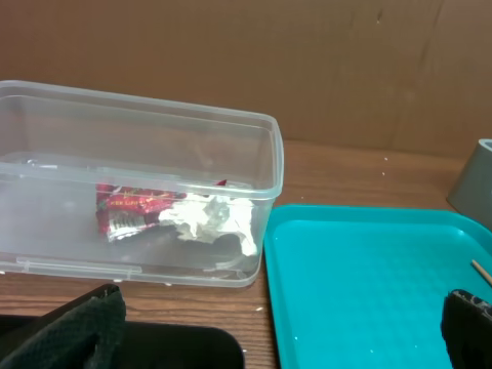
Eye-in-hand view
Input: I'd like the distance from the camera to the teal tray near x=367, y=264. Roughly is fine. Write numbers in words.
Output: thirty-six centimetres
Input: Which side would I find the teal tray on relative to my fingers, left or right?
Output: right
